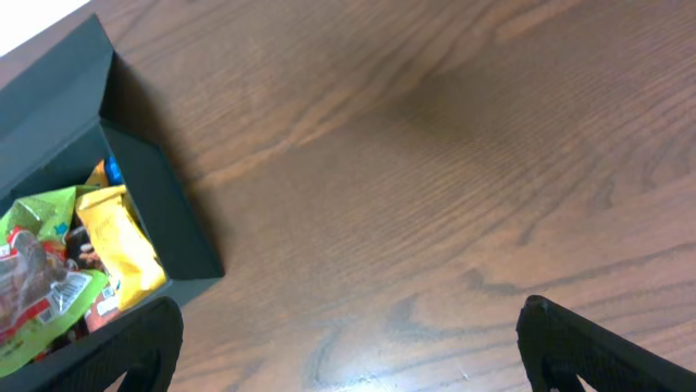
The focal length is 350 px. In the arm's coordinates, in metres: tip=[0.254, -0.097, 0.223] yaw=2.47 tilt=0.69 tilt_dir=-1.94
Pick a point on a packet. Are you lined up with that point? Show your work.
Packet: at (49, 293)
Spot straight below the gripper: (406, 290)
Error right in the picture ≈ -0.301 m
Error up in the picture ≈ -0.005 m
Picture right, in the arm's axes = (cos(yaw), sin(yaw)) = (cos(2.47), sin(2.47)) = (-0.783, 0.622)
Picture up, in the arm's axes = (-sin(yaw), cos(yaw)) = (-0.622, -0.783)
Move = error right × picture right + error up × picture up = -0.301 × (-0.783, 0.622) + (-0.005) × (-0.622, -0.783) = (0.239, -0.183) m
Target = tip + move = (0.254, -0.097) + (0.239, -0.183) = (0.493, -0.280) m
Length of the move = √(0.239² + (-0.183)²) = 0.301 m
Lined up (within 0.02 m)? 0.301 ≥ 0.02, so no
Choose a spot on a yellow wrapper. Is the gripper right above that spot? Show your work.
Yellow wrapper: at (122, 245)
Spot straight below the gripper: (406, 290)
Error right in the picture ≈ -0.240 m
Error up in the picture ≈ 0.037 m
Picture right, in the arm's axes = (cos(yaw), sin(yaw)) = (cos(2.47), sin(2.47)) = (-0.783, 0.622)
Picture up, in the arm's axes = (-sin(yaw), cos(yaw)) = (-0.622, -0.783)
Move = error right × picture right + error up × picture up = -0.240 × (-0.783, 0.622) + 0.037 × (-0.622, -0.783) = (0.165, -0.178) m
Target = tip + move = (0.254, -0.097) + (0.165, -0.178) = (0.419, -0.275) m
Length of the move = √(0.165² + (-0.178)²) = 0.243 m
Lined up (within 0.02 m)? 0.243 ≥ 0.02, so no
